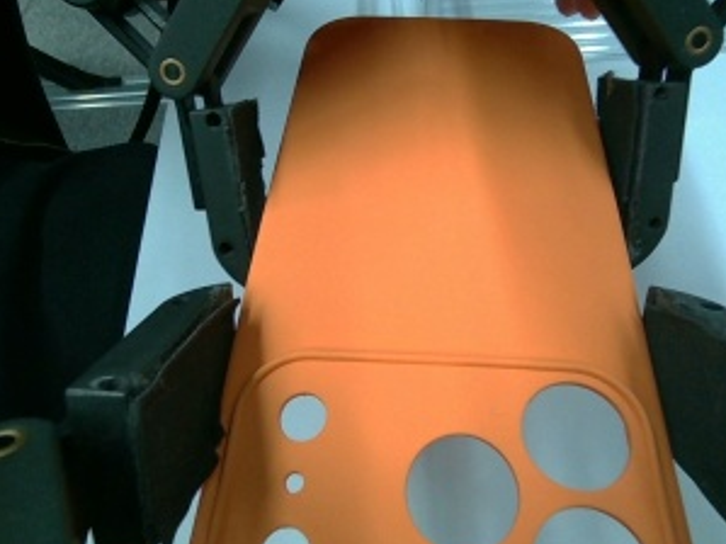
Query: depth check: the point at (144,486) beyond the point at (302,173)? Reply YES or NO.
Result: NO.
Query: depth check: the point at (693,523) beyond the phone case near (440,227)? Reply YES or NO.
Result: YES.
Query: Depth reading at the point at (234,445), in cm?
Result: 7.7 cm.
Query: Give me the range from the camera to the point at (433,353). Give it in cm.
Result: 8.3 cm.
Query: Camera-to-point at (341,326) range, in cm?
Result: 8.6 cm.
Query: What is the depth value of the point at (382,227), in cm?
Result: 9.7 cm.
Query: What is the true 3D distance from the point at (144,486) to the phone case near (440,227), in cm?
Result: 6.3 cm.
